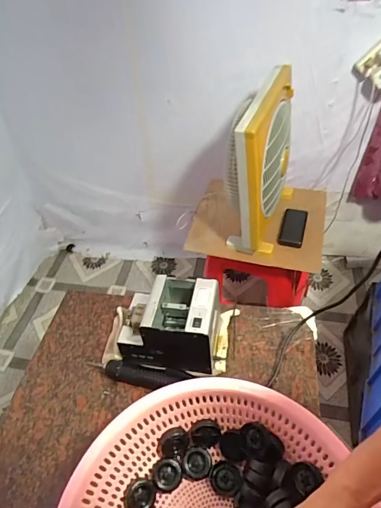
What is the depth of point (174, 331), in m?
0.65
